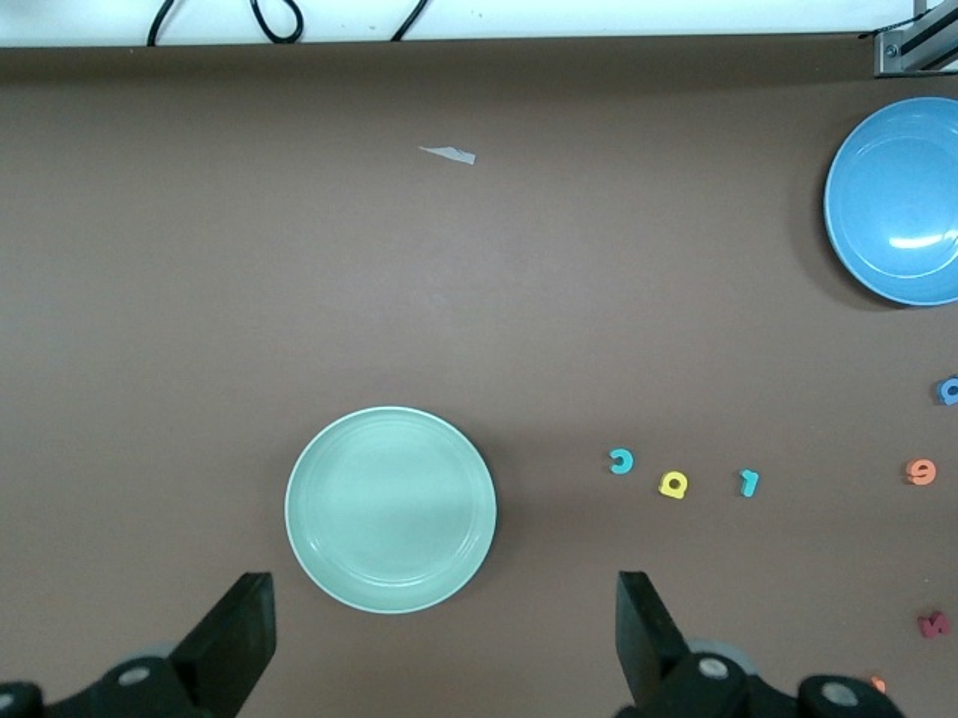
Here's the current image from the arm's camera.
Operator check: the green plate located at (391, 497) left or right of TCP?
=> left
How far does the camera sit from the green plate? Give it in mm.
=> 565
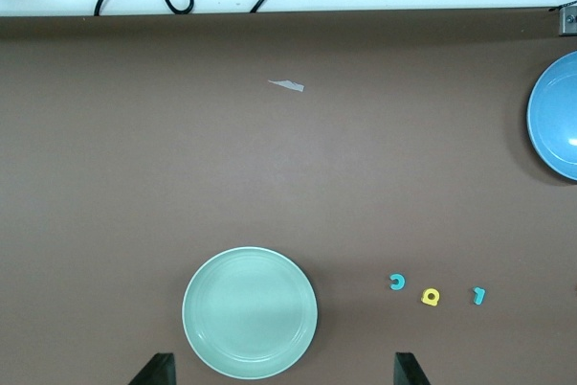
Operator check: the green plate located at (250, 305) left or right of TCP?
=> left
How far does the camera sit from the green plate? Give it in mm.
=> 564
